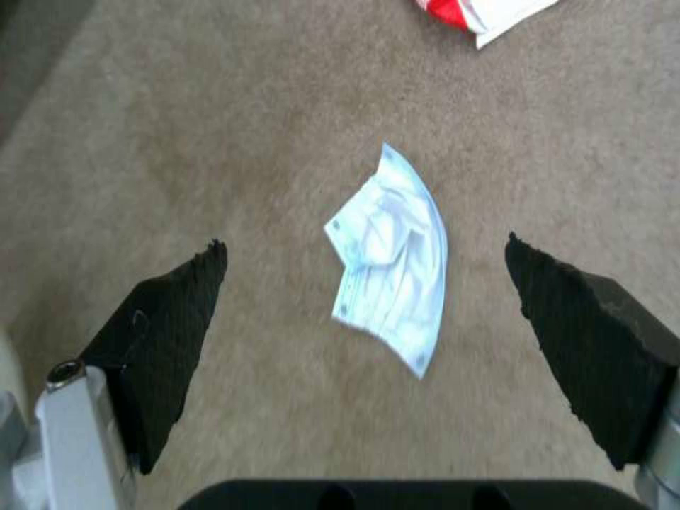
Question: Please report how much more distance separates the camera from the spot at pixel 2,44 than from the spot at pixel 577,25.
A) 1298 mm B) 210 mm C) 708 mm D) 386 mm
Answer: B)

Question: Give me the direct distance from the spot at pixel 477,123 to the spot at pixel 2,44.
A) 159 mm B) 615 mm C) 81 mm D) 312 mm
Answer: B)

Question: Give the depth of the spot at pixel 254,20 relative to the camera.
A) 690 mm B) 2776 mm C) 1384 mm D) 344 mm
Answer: D)

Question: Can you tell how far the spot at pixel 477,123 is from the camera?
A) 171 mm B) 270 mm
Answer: B)

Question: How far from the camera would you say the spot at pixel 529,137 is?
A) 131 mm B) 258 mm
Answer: B)

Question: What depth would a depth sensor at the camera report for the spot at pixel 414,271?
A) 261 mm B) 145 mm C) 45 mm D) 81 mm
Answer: A)

